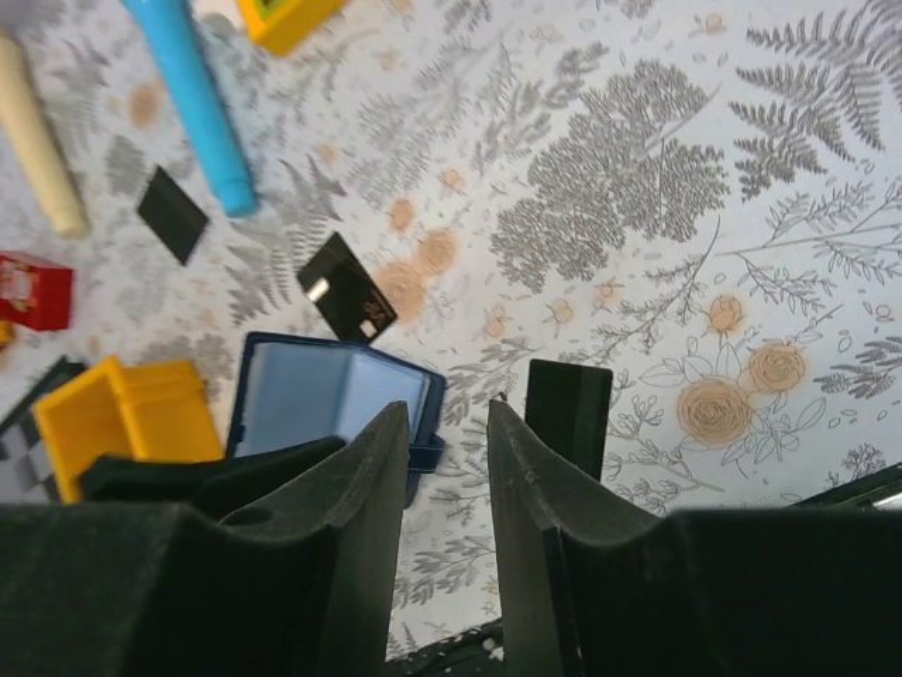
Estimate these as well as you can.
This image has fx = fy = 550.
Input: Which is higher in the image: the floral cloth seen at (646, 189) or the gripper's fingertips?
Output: The floral cloth seen at (646, 189)
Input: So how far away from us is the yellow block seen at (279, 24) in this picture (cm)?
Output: About 39.2 cm
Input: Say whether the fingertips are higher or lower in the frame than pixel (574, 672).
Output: Higher
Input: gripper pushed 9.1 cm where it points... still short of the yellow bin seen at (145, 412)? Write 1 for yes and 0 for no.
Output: 1
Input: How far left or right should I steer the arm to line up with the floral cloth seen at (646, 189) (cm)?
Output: 11.5 cm to the right
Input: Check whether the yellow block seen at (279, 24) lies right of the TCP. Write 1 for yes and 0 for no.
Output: 0
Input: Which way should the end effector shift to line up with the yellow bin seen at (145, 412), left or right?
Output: Left
